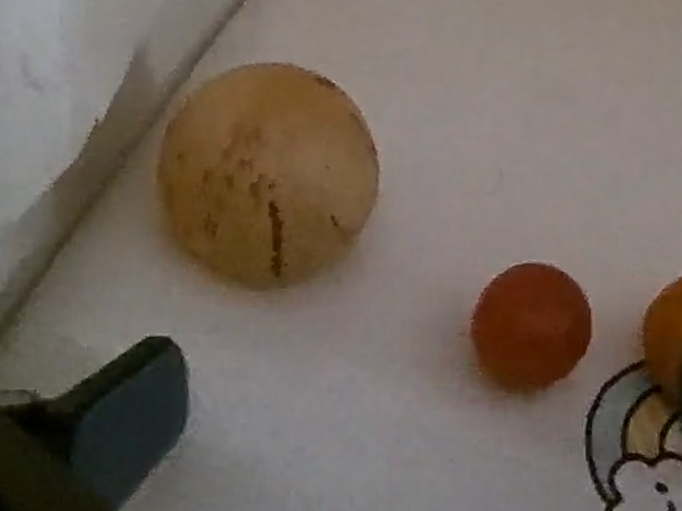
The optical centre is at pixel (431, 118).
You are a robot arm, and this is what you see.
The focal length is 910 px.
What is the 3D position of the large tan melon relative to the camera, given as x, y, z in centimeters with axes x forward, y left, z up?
(16.9, 3.1, -0.8)
